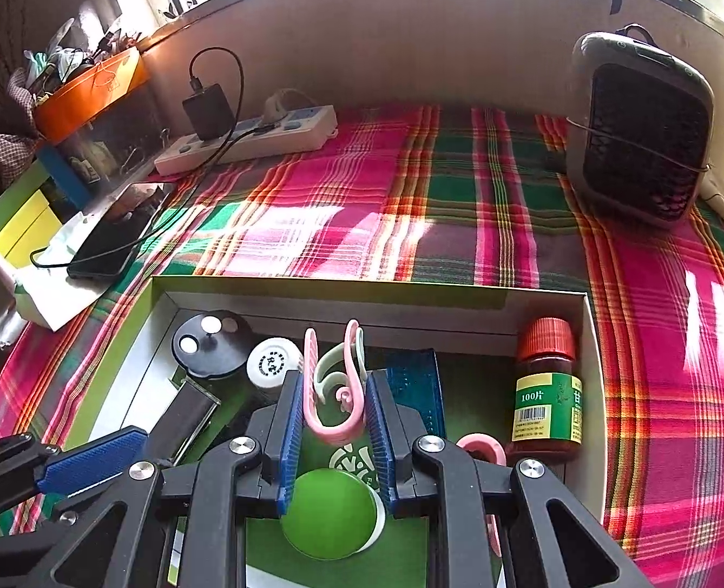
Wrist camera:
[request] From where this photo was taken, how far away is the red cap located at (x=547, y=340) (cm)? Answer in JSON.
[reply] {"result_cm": 11.9}
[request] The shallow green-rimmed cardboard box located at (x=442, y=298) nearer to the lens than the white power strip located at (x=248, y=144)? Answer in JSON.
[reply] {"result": true}
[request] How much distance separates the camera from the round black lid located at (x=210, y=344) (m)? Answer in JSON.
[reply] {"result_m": 0.160}
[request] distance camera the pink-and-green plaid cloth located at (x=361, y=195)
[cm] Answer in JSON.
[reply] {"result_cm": 25.6}
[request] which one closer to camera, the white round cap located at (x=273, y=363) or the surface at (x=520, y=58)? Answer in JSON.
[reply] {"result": "white round cap located at (x=273, y=363)"}
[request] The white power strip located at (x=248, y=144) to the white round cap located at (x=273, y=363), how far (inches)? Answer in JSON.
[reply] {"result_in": 11.4}
